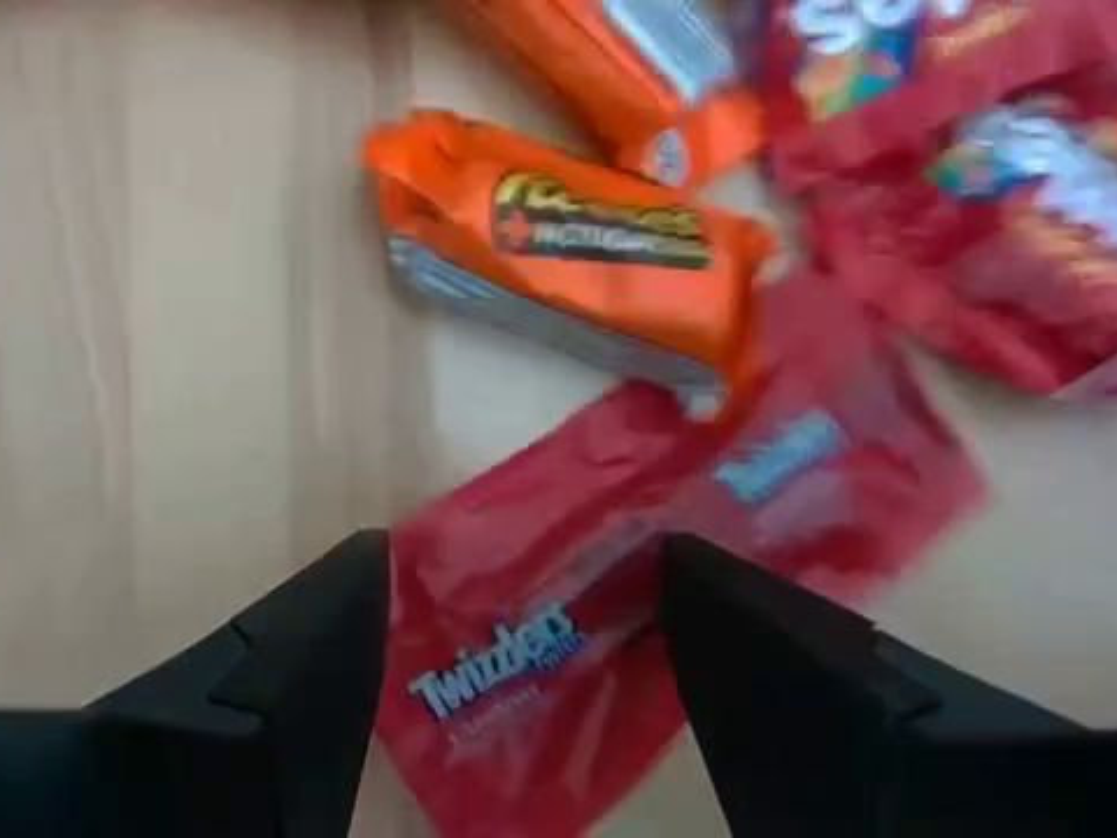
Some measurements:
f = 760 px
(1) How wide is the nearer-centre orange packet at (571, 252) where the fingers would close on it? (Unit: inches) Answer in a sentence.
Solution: The nearer-centre orange packet at (571, 252) has a width of 1.1 inches.
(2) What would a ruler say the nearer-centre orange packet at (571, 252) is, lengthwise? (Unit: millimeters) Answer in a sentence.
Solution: In the real world, the longest dimension of the nearer-centre orange packet at (571, 252) is about 62 millimeters.
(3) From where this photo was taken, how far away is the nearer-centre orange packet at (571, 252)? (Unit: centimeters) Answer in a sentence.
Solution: The nearer-centre orange packet at (571, 252) sits 11.3 centimeters from the camera.
